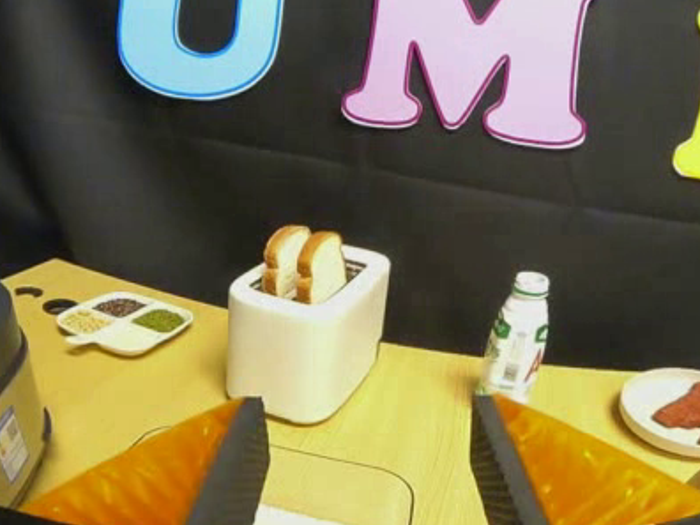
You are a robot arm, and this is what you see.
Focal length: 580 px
Prompt: what depth is the small bottle seen at (515,336) at
I need it in cm. A rough figure will do. Format: JSON
Response: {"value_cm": 59}

Prompt: Is the camera more than 29 cm away from the plate seen at (692,409)? Format: JSON
Response: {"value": true}

Prompt: depth of point (365,363) relative to the white toaster seen at (304,352), how much more
I need it in cm. A rough figure will do. Format: JSON
Response: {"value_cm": 14}

Prompt: farther from camera: point (497,38) or point (660,418)? Format: JSON
Response: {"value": "point (497,38)"}

Prompt: Estimate the camera's range to point (619,380). I need it in cm. A rough figure will do. Format: JSON
Response: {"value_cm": 71}

